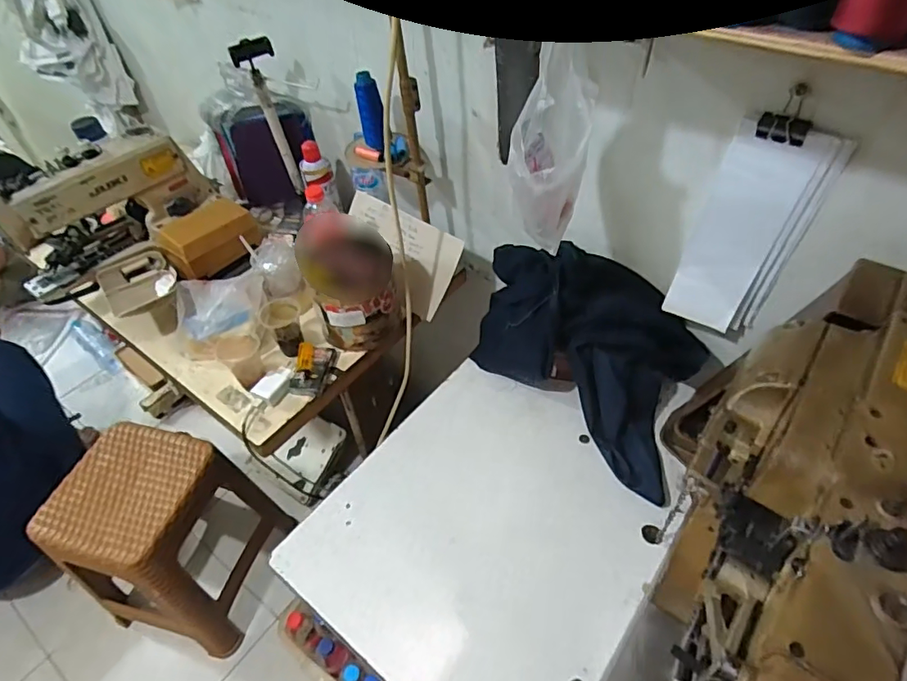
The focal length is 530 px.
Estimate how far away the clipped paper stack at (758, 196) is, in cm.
68.4
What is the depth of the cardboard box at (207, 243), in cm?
105.9
